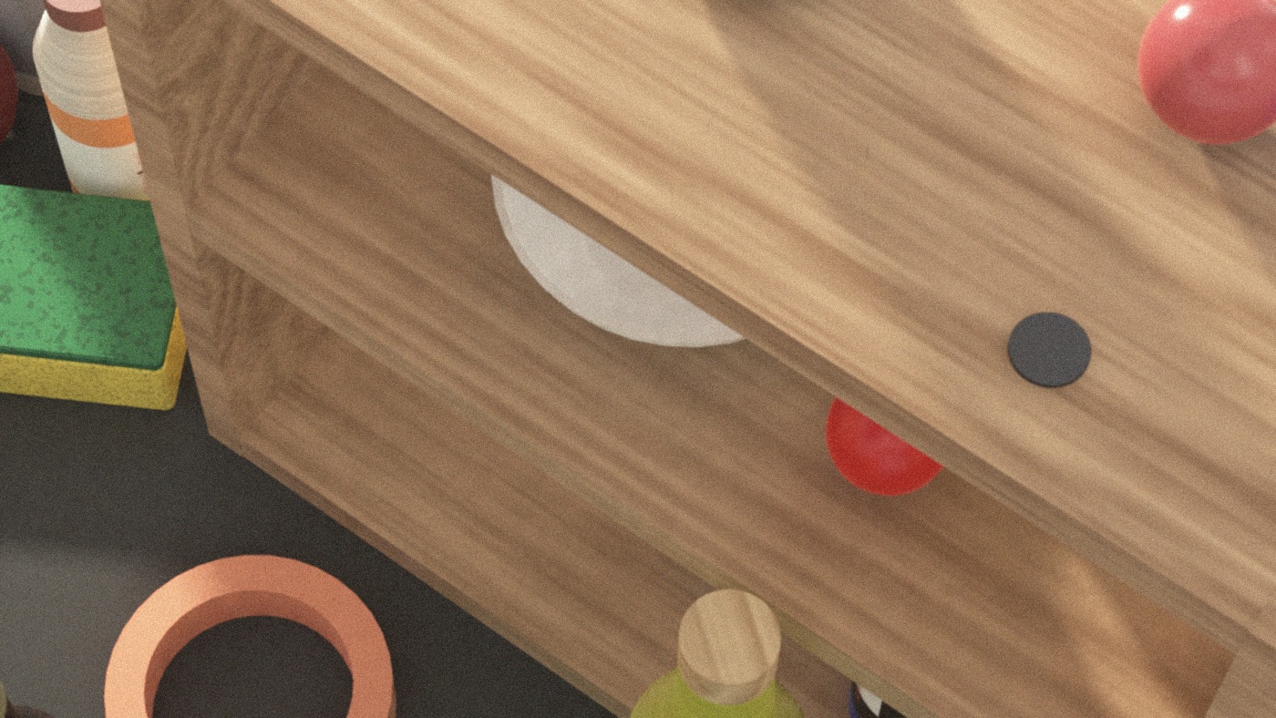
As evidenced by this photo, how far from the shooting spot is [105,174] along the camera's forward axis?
1173 mm

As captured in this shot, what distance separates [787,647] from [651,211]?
349 mm

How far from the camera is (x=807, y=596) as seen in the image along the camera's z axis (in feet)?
3.089

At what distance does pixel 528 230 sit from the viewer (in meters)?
0.973

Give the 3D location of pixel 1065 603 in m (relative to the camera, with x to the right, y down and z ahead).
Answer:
(0.133, 0.076, 0.942)

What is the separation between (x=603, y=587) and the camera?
112.8 centimetres

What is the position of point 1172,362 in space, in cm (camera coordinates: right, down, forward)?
(13.9, 0.1, 78.7)

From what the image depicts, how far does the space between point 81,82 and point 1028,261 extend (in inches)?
17.75

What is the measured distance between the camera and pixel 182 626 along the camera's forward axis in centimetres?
112.0

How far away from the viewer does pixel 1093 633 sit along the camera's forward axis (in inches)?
36.90

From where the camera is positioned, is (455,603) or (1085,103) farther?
(455,603)

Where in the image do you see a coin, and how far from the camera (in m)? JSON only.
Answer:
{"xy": [1049, 350], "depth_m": 0.786}

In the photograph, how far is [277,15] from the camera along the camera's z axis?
0.840 m

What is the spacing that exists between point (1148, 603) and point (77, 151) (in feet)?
1.514

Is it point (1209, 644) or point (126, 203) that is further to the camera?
point (126, 203)

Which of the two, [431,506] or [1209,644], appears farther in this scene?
[431,506]

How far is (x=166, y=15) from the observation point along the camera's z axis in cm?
91.5

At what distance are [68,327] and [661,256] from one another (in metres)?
0.412
